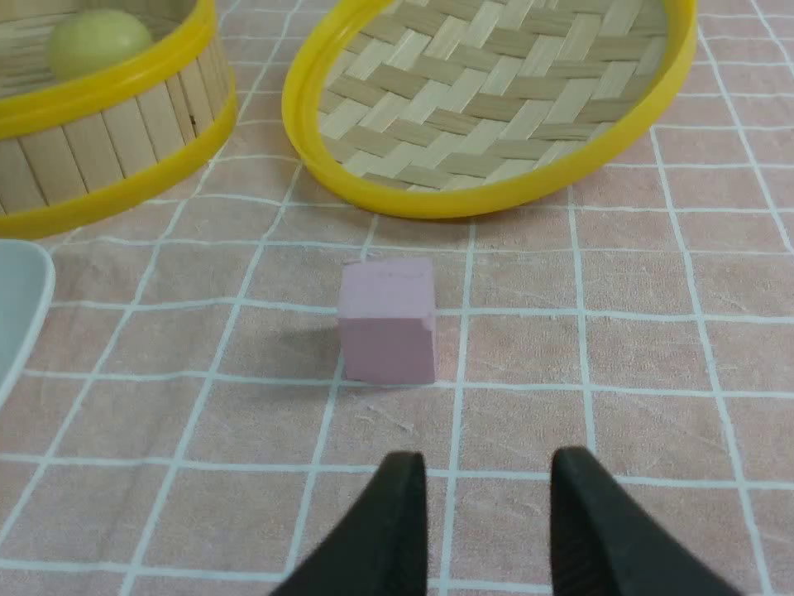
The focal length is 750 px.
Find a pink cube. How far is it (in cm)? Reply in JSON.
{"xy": [386, 307], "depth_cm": 27.5}
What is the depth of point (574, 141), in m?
0.364
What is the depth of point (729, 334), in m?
0.312
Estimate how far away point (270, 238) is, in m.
0.366
